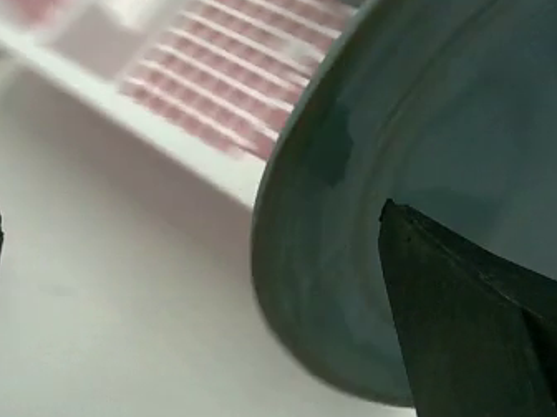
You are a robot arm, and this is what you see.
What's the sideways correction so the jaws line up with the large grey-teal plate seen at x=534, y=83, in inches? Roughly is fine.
right 3in
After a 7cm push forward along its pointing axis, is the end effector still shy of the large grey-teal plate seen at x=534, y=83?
no
